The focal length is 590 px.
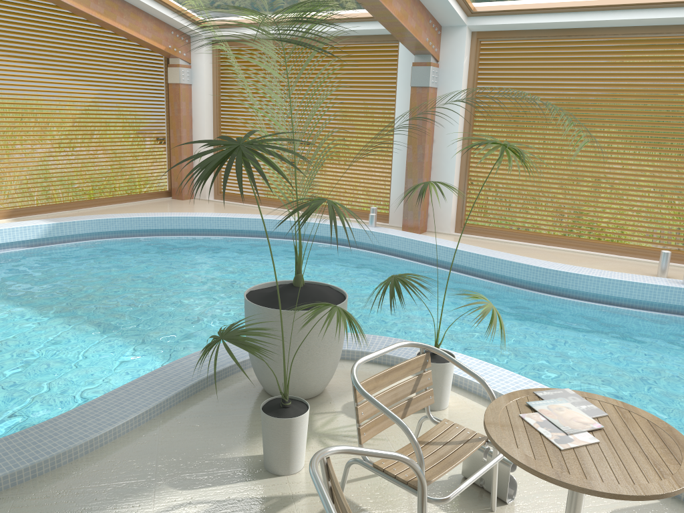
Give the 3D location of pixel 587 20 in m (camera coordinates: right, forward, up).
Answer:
(3.19, 7.69, 3.07)

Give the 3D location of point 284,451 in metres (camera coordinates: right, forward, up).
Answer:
(-0.29, 2.93, -0.97)

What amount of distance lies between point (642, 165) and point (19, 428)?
25.9 feet

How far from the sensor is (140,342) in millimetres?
5232

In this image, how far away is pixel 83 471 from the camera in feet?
9.65

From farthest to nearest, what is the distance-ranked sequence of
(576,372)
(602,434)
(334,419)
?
(576,372) > (334,419) > (602,434)

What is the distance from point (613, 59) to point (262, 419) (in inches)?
292

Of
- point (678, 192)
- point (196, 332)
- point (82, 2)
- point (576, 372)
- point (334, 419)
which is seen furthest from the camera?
point (678, 192)

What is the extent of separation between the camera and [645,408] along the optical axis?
4382 mm

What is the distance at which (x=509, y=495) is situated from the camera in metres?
2.86

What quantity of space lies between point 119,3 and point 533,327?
27.0 feet

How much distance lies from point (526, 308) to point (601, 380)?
6.00 feet

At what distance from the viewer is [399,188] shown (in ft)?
31.2

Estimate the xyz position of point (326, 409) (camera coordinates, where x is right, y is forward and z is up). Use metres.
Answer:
(-0.09, 3.66, -0.94)

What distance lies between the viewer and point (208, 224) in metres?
9.55

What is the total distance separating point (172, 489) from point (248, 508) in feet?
1.30

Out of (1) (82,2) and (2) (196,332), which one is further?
(1) (82,2)

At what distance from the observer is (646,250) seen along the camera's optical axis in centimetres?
805

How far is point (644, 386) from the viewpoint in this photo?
15.6 ft

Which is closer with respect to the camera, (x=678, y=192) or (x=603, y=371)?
(x=603, y=371)

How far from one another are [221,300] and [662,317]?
190 inches

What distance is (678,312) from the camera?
6592mm
